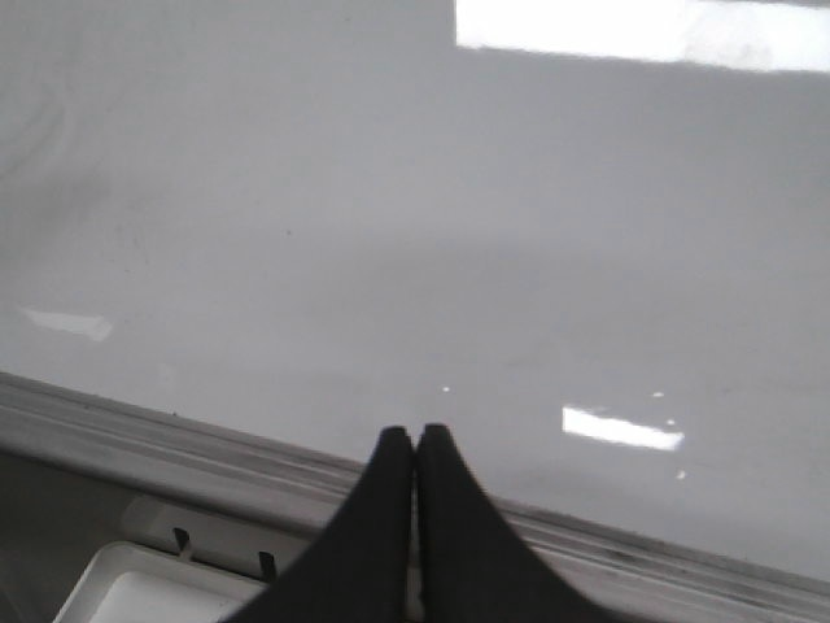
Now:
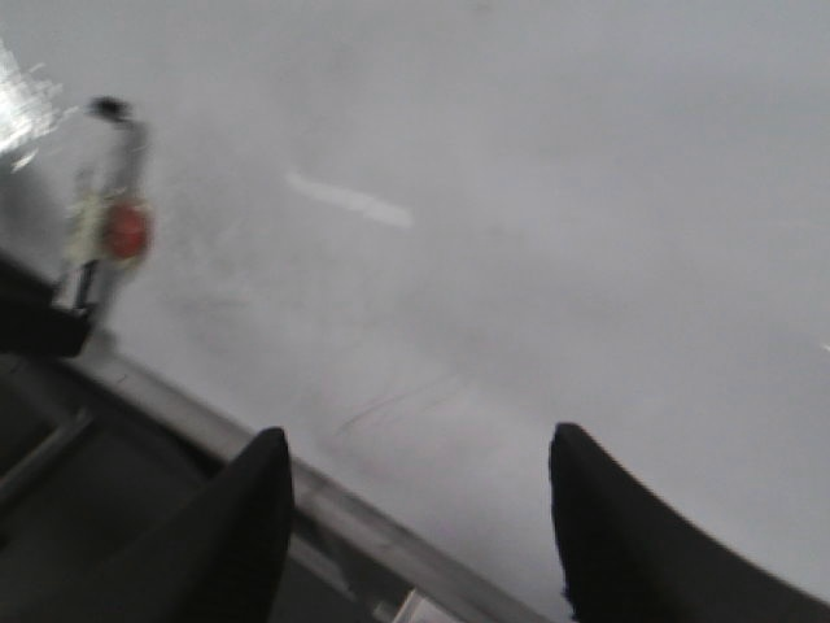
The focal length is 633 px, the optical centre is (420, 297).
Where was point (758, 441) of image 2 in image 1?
[403, 81]
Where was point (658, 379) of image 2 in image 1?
[292, 43]
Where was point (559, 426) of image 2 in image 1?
on the gripper
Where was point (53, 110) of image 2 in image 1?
out of view
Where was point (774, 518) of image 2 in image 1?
[434, 163]
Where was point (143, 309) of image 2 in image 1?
out of view
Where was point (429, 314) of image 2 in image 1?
[15, 43]
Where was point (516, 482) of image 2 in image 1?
[144, 226]
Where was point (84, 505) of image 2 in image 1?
out of view
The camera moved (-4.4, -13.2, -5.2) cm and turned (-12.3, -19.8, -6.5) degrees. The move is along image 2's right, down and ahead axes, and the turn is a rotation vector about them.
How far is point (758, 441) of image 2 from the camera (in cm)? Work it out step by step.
In image 1: (403, 81)
Lens distortion: small
Without the rotation = (403, 81) rotated by (12.3, 19.8, 6.5) degrees = (679, -94)
Parallax in y = -94 − 441 = -535 px
Pixels from centre = -94 − 297 = -391 px
Depth = (focal length × move down − pixels from centre × move ahead) ÷ parallax = (633 × (-13.2) − (-391) × (-5.2)) ÷ (-535) = (-8355.6 − 2033.2) ÷ (-535) = -10388.8 ÷ (-535) = 19.4 cm
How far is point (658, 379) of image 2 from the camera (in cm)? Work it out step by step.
In image 1: (292, 43)
Lens distortion: small
Without the rotation = (292, 43) rotated by (12.3, 19.8, 6.5) degrees = (553, -134)
Parallax in y = -134 − 379 = -513 px
Pixels from centre = -134 − 297 = -431 px
Depth = (focal length × move down − pixels from centre × move ahead) ÷ parallax = (633 × (-13.2) − (-431) × (-5.2)) ÷ (-513) = (-8355.6 − 2241.2) ÷ (-513) = -10596.8 ÷ (-513) = 20.7 cm
